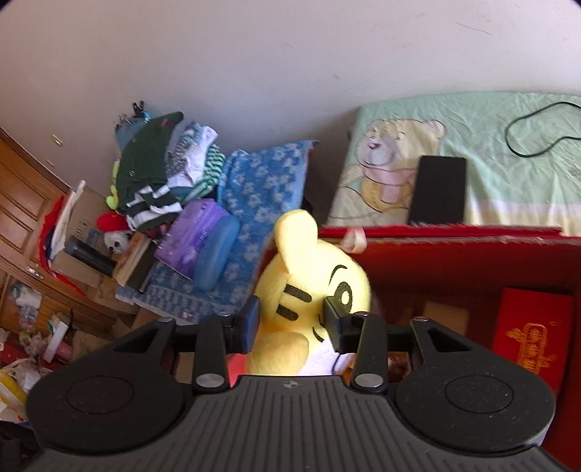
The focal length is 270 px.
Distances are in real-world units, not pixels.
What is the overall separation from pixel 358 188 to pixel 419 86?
24.9cm

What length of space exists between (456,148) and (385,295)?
24.4 centimetres

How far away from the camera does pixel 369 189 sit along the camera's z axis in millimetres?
375

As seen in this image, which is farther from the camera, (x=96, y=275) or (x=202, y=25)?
(x=96, y=275)

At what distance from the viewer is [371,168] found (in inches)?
15.47

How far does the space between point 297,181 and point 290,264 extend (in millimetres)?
366

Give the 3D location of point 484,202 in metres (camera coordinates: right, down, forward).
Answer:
(0.237, -0.041, 0.270)

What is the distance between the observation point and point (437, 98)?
395mm

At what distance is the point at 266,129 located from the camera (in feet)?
2.114

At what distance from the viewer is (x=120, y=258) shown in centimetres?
73.2

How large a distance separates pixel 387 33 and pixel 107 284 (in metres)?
1.200

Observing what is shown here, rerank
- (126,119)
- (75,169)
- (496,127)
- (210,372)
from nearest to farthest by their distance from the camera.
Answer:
(210,372), (496,127), (126,119), (75,169)

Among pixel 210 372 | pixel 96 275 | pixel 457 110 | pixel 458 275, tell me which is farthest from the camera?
pixel 96 275

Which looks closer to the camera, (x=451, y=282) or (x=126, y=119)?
(x=451, y=282)

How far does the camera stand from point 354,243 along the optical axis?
0.185 metres

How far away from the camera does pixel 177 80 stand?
21.72 inches

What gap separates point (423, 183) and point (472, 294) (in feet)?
0.547

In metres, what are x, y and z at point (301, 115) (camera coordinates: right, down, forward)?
(0.020, -0.271, 0.570)

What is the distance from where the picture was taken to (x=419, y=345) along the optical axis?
6.8cm

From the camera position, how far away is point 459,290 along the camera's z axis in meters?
0.214

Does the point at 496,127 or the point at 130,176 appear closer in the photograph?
the point at 496,127

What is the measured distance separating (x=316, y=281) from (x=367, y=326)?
5.2 centimetres

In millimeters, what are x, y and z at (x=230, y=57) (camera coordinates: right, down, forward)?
(-129, -372, 467)
